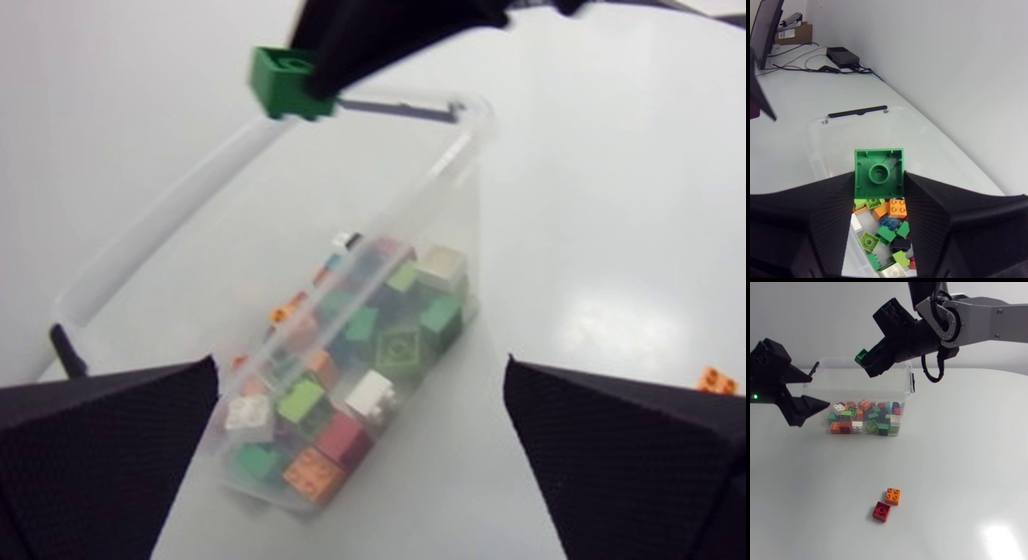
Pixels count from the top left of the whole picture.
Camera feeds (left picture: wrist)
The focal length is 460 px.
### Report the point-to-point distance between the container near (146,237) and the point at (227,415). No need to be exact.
Roughly 18 cm.

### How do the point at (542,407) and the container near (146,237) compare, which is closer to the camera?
The point at (542,407) is closer.

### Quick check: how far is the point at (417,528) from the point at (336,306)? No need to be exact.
Estimated: 18 cm.

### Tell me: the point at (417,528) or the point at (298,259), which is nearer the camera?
Going with the point at (417,528).

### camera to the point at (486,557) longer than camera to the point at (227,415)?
yes

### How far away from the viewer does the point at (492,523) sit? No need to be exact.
Around 27 cm.

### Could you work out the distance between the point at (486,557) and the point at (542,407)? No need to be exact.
That's roughly 22 cm.

